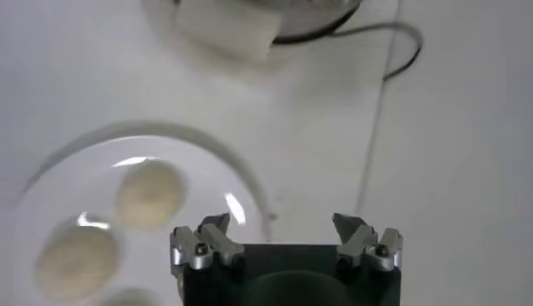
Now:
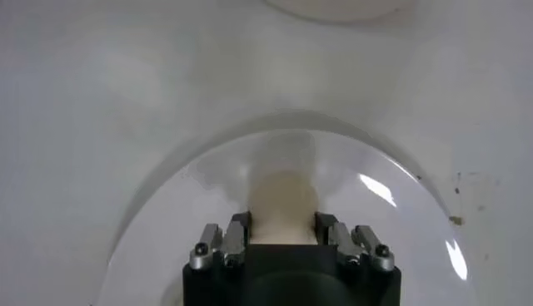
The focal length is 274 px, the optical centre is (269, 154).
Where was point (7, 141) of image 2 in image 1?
out of view
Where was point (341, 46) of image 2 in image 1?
[238, 82]
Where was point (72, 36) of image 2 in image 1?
[33, 38]
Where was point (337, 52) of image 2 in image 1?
[234, 86]
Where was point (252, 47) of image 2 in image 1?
[173, 72]
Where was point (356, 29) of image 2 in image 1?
[251, 73]
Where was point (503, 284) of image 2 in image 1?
hidden
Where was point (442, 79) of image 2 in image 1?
[305, 117]
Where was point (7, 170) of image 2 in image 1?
out of view
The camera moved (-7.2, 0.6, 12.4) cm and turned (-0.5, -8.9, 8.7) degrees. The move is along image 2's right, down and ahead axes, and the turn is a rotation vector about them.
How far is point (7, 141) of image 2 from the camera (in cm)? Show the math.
Match in image 1: out of view, so can't triangulate
Depth by eye ≈ 23.1 cm
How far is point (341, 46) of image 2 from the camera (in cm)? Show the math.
Match in image 1: (238, 82)
Lens distortion: small
Without the rotation = (238, 82) rotated by (0.5, 8.9, -8.7) degrees = (270, 82)
Disparity in x = 270 − 341 = -71 px
Pixels from centre = 270 − 269 = 1 px
Depth = (focal length × move right − pixels from centre × move ahead) / disparity = (274 × (-7.2) − 1 × 12.4) / (-71) = (-1972.8 − 12.4) / (-71) = -1985.2 / (-71) = 28.0 cm
